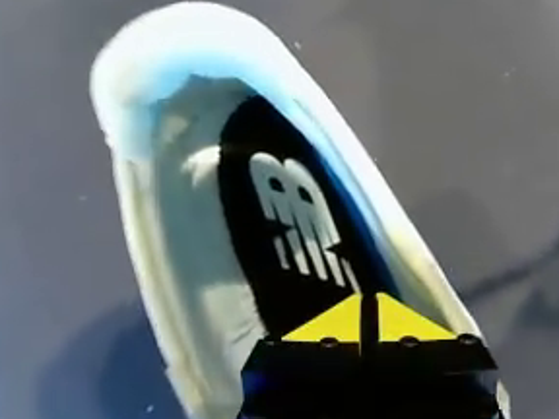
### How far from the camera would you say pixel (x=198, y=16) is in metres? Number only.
0.077

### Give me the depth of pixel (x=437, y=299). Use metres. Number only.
0.103

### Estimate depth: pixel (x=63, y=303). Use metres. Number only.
0.194

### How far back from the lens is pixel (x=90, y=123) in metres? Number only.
0.199

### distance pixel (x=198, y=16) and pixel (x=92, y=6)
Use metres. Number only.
0.174

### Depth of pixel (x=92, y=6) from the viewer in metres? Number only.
0.202

